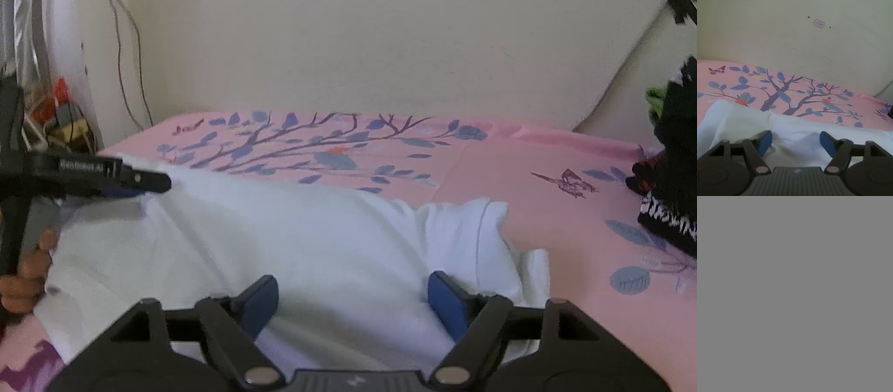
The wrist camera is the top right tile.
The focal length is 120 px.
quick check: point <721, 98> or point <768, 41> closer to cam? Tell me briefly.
Closer: point <721, 98>

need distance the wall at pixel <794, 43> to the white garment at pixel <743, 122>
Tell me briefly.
Around 32.6 centimeters, point to point.

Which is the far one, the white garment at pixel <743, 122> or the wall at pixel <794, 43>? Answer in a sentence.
The wall is farther.

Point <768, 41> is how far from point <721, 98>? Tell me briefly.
approx 24.7 centimeters

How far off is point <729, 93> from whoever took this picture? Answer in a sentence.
I'd estimate 24.2 centimeters.

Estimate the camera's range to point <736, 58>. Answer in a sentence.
It's about 38.6 centimeters away.

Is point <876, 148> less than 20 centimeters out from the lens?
yes

